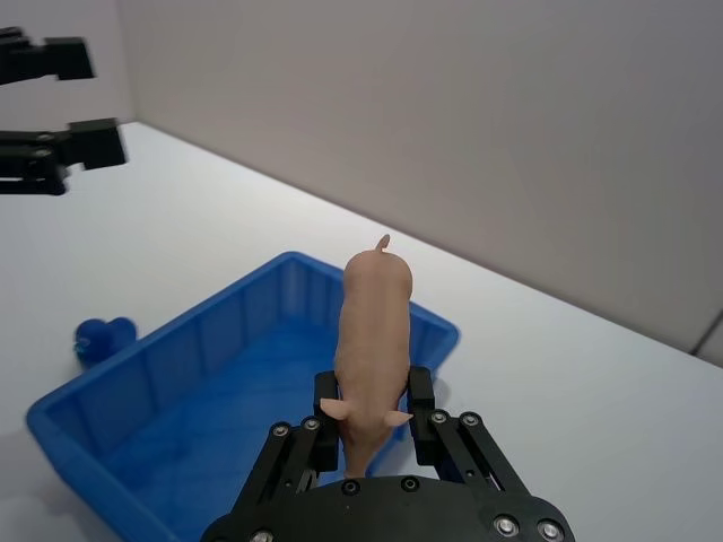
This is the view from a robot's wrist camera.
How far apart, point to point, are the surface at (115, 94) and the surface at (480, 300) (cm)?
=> I get 75.2 cm.
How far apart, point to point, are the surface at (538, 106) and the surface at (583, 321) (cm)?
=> I get 23.6 cm.
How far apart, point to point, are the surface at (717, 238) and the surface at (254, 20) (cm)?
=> I get 61.0 cm.
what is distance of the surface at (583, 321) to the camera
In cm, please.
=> Close to 48.9 cm.
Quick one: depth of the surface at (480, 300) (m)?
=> I'd estimate 0.502 m.
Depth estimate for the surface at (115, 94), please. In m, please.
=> 0.810 m.
